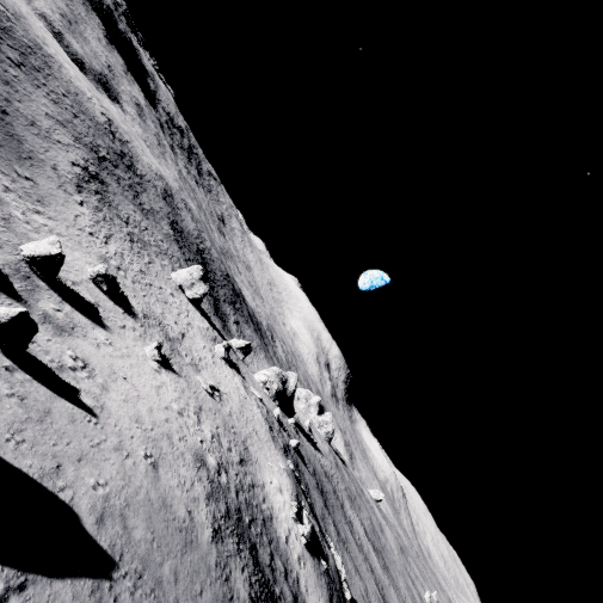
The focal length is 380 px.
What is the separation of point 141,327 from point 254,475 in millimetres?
15839

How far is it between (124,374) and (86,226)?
26.6 m

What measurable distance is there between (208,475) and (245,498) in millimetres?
4987

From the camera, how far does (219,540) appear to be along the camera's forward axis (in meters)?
18.0

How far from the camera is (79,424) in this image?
566 inches

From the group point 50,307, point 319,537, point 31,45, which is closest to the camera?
point 50,307

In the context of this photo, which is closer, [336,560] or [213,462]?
[213,462]

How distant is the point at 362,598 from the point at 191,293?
4878 cm

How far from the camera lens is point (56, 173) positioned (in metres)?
43.0

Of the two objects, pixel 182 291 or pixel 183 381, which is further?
pixel 182 291

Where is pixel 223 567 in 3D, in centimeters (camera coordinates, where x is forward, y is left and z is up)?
(1670, 342, -1177)

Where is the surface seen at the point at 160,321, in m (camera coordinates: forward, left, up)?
(40.21, 14.54, -2.18)

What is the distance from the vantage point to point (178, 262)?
7294cm

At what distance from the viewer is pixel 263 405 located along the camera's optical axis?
5427 cm

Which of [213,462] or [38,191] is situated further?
[38,191]

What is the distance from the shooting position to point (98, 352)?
22.0m

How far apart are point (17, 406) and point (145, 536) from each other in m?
5.94

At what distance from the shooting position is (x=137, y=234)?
5737 centimetres

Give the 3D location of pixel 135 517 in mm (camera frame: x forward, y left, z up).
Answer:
(13259, 5716, -7475)

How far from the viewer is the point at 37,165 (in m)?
39.8

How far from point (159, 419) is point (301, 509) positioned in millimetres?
21035

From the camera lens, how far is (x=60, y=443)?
1270 cm

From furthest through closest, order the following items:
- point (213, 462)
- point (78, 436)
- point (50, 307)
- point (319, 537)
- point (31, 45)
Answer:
point (31, 45)
point (319, 537)
point (213, 462)
point (50, 307)
point (78, 436)
